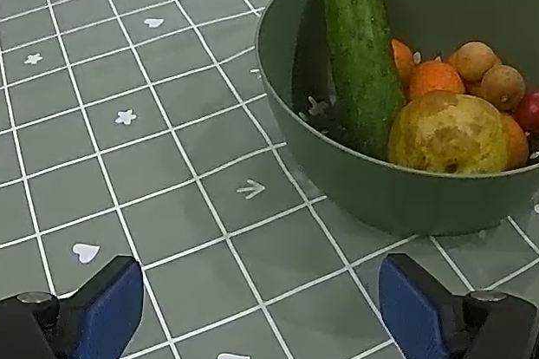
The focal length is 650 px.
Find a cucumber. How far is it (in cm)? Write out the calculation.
Location: (354, 14)
Endpoints: (330, 64), (392, 51)
Size in the image = √((392 - 330)² + (64 - 51)²) = 63 px
Physical size ≈ 3.6 cm
Depth = focal length × physical size / size in the image = 650 × 3.6 / 63 = 37.1 cm
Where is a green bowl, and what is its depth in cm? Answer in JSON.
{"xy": [446, 3], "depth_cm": 41.4}
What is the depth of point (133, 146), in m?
0.401
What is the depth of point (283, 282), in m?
0.325
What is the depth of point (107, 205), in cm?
36.7
